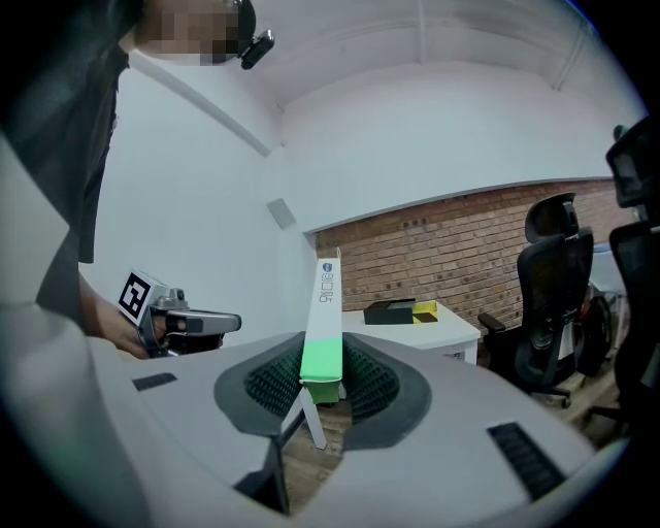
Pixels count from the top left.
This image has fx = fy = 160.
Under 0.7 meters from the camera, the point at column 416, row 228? no
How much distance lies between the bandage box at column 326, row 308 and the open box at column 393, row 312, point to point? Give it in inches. 28.6 inches
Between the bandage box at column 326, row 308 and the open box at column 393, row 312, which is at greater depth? the open box
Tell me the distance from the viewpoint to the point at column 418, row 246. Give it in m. 1.020 meters
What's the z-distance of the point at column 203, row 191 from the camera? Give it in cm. 64.5 centimeters
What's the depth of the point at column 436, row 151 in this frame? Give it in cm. 85.0 centimeters
